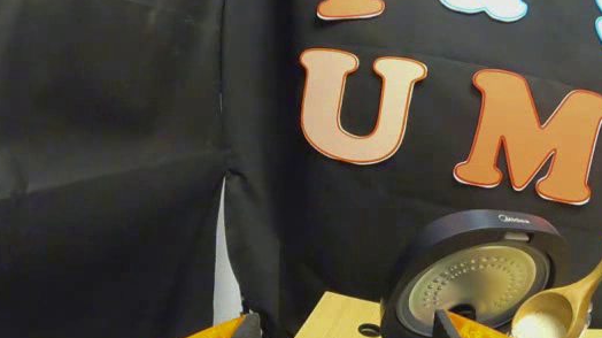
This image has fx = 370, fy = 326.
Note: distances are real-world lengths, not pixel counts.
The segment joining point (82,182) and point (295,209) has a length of 639 mm.
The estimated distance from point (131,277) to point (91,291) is 125 mm.
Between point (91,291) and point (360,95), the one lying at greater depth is point (360,95).
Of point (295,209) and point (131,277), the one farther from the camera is point (295,209).
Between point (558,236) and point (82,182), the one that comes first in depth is point (558,236).
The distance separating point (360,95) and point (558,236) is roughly 656 mm.
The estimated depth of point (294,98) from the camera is 1013 mm.
